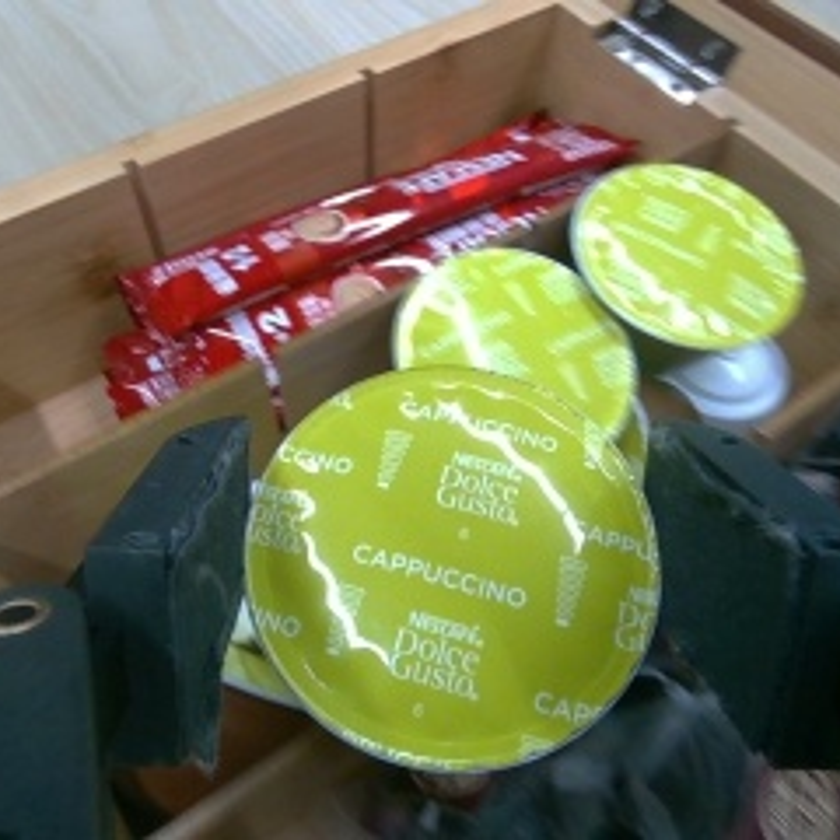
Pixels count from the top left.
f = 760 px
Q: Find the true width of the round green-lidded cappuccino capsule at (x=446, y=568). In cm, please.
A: 4.3 centimeters
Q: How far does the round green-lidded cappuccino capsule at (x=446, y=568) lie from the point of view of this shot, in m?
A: 0.079 meters
